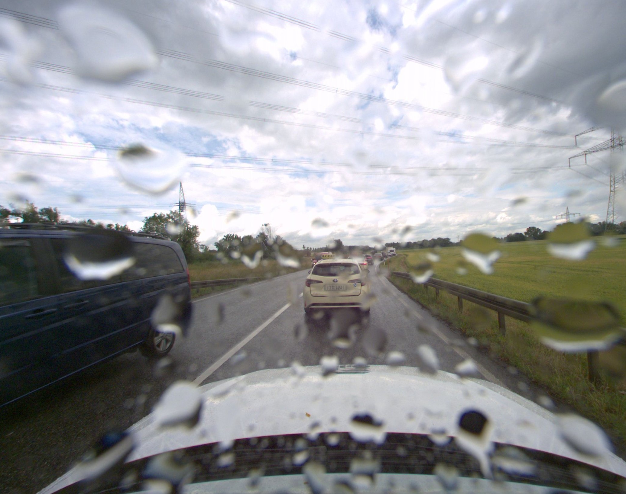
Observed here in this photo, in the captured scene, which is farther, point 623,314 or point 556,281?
point 556,281

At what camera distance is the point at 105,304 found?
3766 millimetres

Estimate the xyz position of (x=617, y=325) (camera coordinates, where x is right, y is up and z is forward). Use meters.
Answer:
(8.31, -2.12, 7.12)

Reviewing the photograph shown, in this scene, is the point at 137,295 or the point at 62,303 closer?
the point at 62,303

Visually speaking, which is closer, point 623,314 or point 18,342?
point 18,342

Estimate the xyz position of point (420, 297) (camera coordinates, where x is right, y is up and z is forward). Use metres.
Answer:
(3.51, -1.63, 9.14)

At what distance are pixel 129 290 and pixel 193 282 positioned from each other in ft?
5.27

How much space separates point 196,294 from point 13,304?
2933 mm

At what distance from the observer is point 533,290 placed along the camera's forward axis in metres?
13.5

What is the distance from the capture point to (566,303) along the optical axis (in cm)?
1070

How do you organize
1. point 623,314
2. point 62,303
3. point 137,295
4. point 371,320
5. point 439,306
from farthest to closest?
point 623,314, point 439,306, point 371,320, point 137,295, point 62,303

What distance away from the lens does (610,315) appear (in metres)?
8.46

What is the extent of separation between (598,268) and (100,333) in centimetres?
3087

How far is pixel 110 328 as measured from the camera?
12.6ft

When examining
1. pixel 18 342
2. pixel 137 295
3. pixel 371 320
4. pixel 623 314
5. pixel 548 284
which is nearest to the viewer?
pixel 18 342

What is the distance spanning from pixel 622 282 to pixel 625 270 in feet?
26.8

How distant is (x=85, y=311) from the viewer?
137 inches

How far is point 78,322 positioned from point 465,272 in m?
28.1

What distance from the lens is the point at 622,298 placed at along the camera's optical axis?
36.6ft

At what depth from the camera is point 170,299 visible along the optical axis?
5123 millimetres

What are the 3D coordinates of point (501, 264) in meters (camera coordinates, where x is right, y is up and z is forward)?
(22.83, -2.04, 33.09)

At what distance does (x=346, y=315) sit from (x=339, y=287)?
692 millimetres

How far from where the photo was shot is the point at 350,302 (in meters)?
6.79
